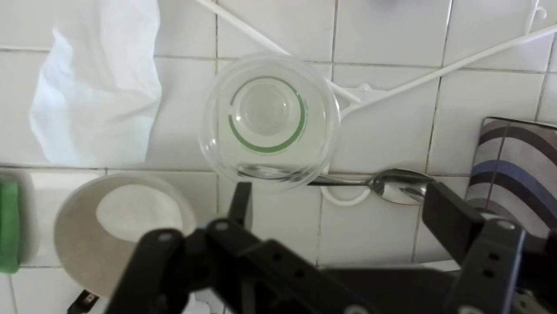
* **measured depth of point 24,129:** 311 mm
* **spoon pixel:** 401,185
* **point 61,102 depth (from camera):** 274 mm
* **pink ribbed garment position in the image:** not in frame
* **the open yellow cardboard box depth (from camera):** open yellow cardboard box not found
